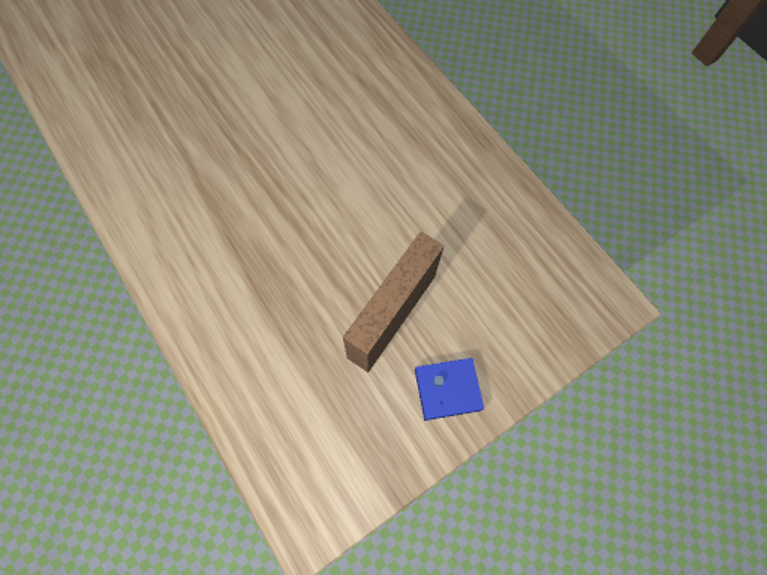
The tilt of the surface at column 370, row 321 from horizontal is 0 degrees.
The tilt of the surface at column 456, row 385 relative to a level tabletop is 0 degrees.
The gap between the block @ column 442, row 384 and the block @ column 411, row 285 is 4.4cm.
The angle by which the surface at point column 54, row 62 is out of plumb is 90 degrees.
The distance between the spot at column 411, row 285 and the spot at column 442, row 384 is 12.8cm.
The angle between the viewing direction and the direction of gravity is 21 degrees.
